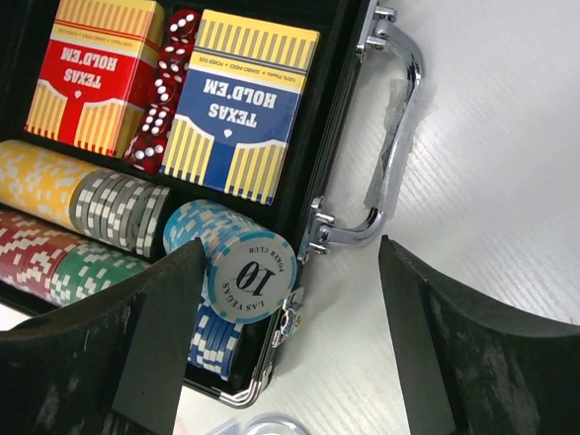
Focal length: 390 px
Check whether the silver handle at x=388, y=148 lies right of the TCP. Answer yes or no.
yes
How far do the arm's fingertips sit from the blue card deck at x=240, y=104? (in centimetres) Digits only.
9
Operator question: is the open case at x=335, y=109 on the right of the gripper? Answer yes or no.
yes
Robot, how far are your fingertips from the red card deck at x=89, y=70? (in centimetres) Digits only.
17
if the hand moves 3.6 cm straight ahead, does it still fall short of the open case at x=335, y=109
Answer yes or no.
yes
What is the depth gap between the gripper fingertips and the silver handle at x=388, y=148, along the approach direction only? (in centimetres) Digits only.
7
